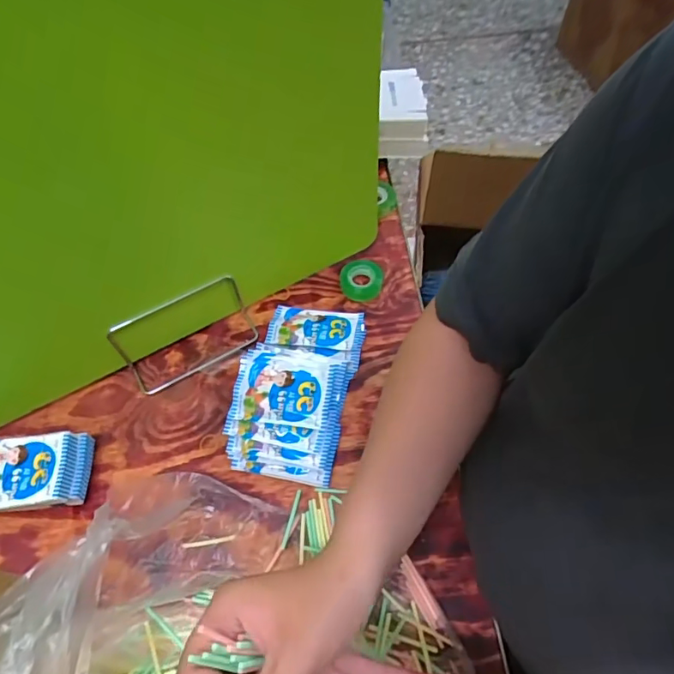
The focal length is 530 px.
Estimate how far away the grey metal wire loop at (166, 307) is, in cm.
59.2
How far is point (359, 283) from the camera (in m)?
0.646
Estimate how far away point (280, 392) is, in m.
0.548
